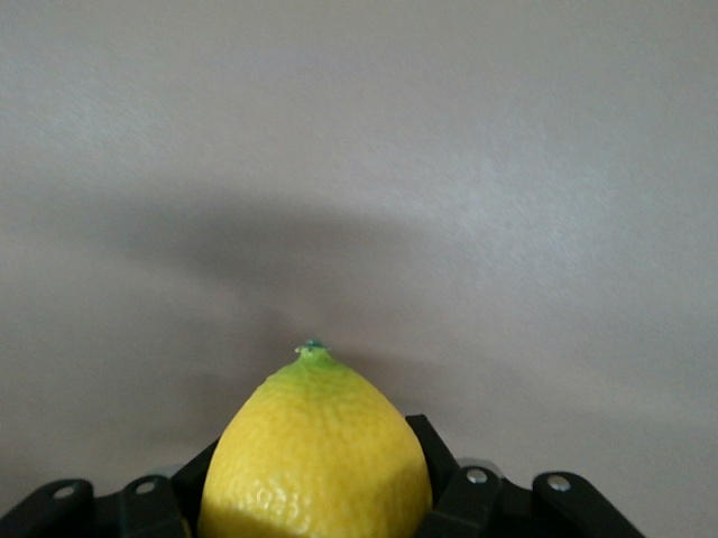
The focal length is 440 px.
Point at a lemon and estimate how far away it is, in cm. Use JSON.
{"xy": [318, 458], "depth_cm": 10.0}
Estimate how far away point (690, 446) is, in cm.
20.4
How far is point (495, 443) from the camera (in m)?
0.210
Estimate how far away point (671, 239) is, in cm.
19.5
